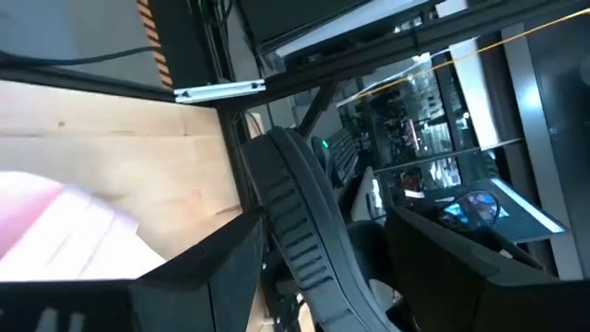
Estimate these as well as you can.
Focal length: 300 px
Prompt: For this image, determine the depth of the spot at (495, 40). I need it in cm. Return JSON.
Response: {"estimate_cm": 297.5}

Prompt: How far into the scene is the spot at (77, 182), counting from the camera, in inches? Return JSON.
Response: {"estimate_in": 11.8}

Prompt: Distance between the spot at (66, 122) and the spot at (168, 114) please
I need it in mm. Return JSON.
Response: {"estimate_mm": 151}

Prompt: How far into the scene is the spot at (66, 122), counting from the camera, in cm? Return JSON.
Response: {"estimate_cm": 30.4}

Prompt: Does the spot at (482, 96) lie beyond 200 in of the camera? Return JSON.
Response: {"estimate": false}

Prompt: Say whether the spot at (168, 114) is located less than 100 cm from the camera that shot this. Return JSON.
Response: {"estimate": true}

